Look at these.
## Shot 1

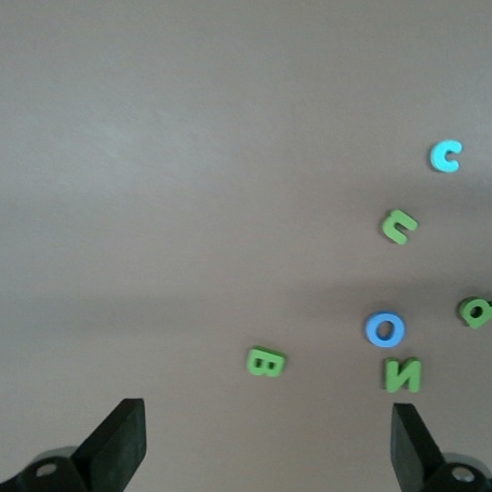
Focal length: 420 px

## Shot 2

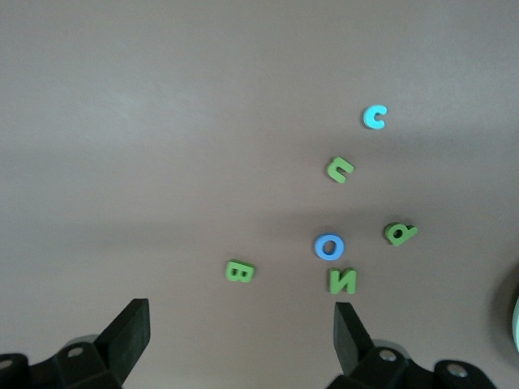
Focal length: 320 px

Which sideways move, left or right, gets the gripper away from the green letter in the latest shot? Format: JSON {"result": "left"}
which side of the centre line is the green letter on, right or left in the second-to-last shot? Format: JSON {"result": "right"}
